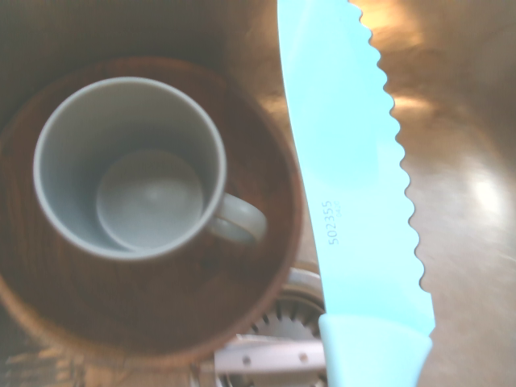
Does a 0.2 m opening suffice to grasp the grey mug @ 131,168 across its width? yep
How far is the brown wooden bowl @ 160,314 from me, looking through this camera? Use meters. around 0.29 m
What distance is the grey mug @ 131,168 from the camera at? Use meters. around 0.31 m
